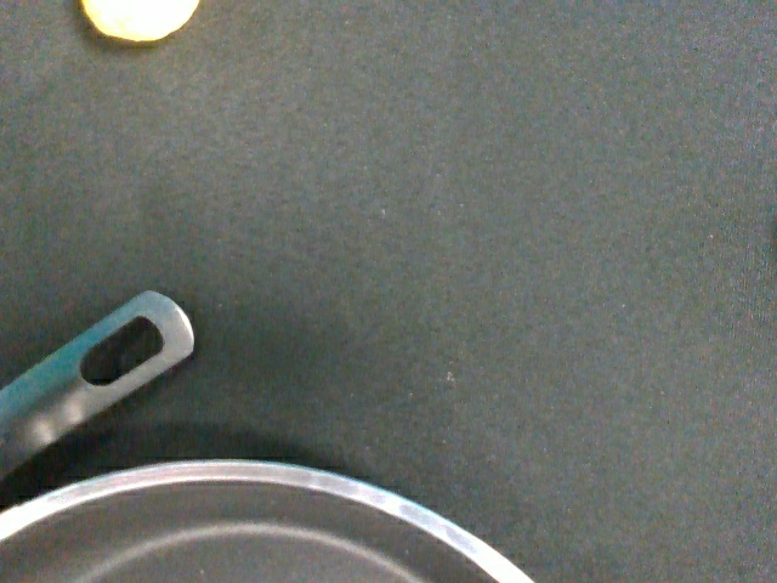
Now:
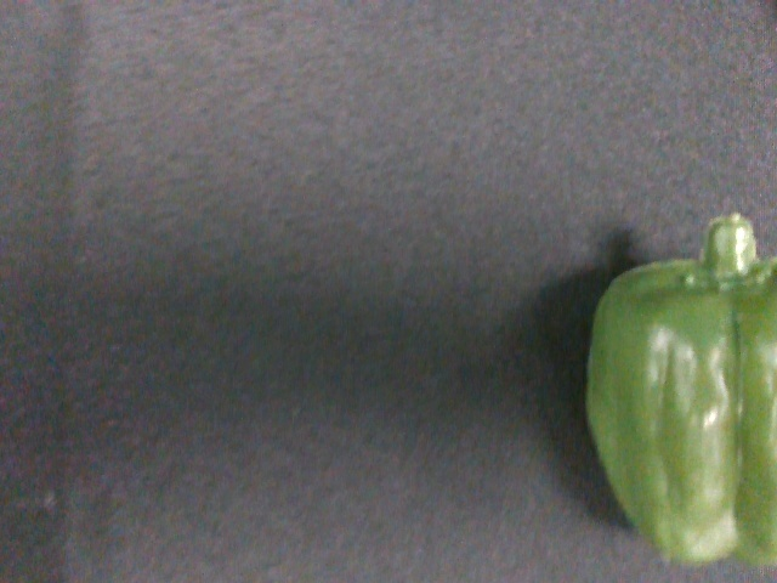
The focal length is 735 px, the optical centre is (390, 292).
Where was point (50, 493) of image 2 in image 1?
[450, 375]
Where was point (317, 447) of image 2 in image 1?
[642, 334]
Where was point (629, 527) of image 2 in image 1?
out of view
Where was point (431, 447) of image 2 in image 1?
[727, 329]
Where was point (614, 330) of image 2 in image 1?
out of view
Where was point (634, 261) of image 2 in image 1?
out of view
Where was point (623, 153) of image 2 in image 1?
out of view
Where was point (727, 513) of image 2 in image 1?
out of view
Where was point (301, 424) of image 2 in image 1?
[629, 318]
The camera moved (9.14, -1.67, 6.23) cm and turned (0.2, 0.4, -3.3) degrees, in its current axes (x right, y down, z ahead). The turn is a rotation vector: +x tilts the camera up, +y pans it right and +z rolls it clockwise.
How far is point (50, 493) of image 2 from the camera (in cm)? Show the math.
Same point in image 1: (450, 375)
Lens distortion: small
Corrected for the turn = (450, 375) rotated by (-0.2, -0.4, 3.3) degrees = (440, 381)
Parallax in x = 440 - 50 = 390 px
Pixels from centre = 440 - 390 = 50 px
Depth = (focal length · move right - pixels from centre · move ahead) / parallax = (735 · 9.14 - 50 · 6.23) / 390 = (6717.9 - 311.5) / 390 = 6406.4 / 390 = 16.4 cm
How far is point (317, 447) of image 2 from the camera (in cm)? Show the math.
Same point in image 1: (642, 334)
Lens distortion: small
Corrected for the turn = (642, 334) rotated by (-0.2, -0.4, 3.3) degrees = (633, 351)
Parallax in x = 633 - 317 = 316 px
Pixels from centre = 633 - 390 = 243 px
Depth = (focal length · move right - pixels from centre · move ahead) / parallax = (735 · 9.14 - 243 · 6.23) / 316 = (6717.9 - 1513.89) / 316 = 5204.01 / 316 = 16.5 cm
